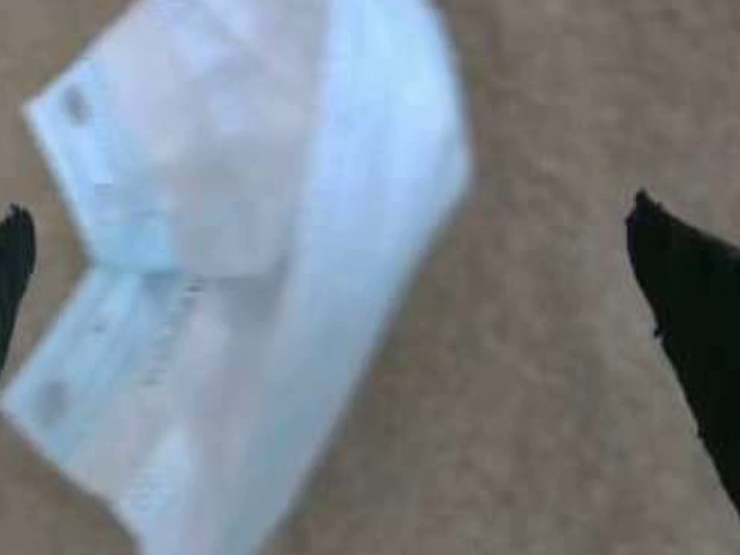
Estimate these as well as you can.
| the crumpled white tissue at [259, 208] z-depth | 154 mm. |
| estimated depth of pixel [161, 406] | 154 mm. |
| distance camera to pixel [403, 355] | 168 mm. |
